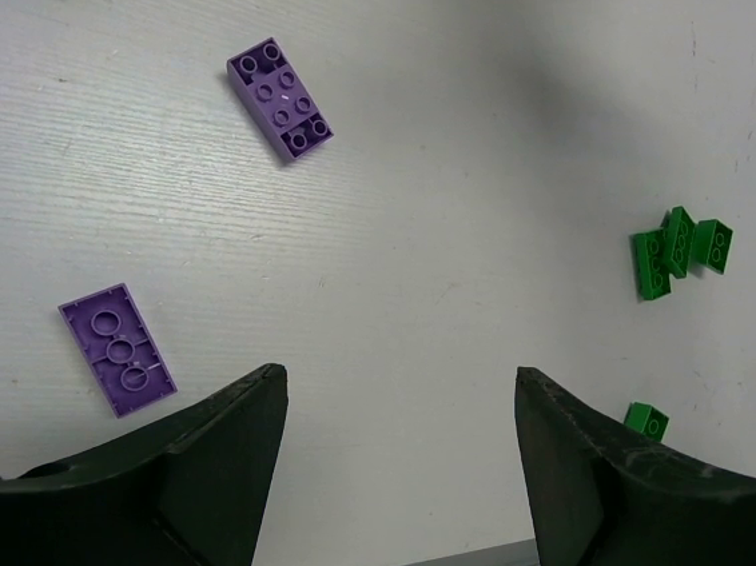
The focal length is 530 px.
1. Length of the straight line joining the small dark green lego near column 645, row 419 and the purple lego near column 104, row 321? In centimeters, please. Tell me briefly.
About 43.8 centimeters apart.
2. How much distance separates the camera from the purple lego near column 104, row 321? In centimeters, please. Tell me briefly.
Somewhere near 26.7 centimeters.
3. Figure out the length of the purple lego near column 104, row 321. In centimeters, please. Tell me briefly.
My estimate is 6.2 centimeters.
